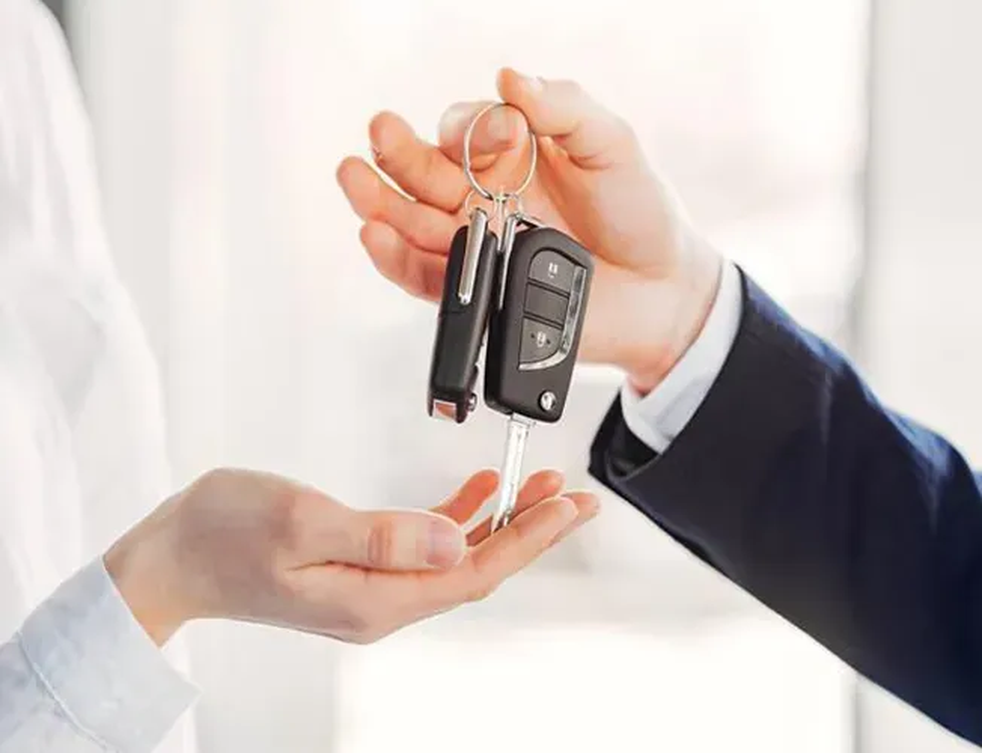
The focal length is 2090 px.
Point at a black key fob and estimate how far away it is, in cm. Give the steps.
Position in the image: (463, 320)
Edge pixels: (446, 419), (481, 210)
Size in pixels = √((481 - 446)² + (419 - 210)²) = 212 px
Actual size ≈ 7.4 cm
Distance = focal length × actual size / size in pixels = 2090 × 7.4 / 212 = 73.0 cm
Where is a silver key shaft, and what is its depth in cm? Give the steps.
Position in the image: (511, 470)
Edge pixels: (499, 529), (521, 416)
Size in pixels = √((521 - 499)² + (529 - 416)²) = 115 px
Actual size ≈ 4.2 cm
Distance = focal length × actual size / size in pixels = 2090 × 4.2 / 115 = 76.3 cm
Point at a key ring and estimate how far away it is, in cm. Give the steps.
Position in the image: (469, 166)
Edge pixels: (488, 104), (506, 199)
Size in pixels = √((506 - 488)² + (199 - 104)²) = 97 px
Actual size ≈ 3.6 cm
Distance = focal length × actual size / size in pixels = 2090 × 3.6 / 97 = 77.6 cm
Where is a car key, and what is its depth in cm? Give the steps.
Position in the image: (532, 338)
Edge pixels: (505, 524), (550, 229)
Size in pixels = √((550 - 505)² + (524 - 229)²) = 298 px
Actual size ≈ 10.7 cm
Distance = focal length × actual size / size in pixels = 2090 × 10.7 / 298 = 75.0 cm
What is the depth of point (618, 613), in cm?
113.8
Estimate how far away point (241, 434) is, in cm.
110.1
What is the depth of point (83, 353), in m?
0.869
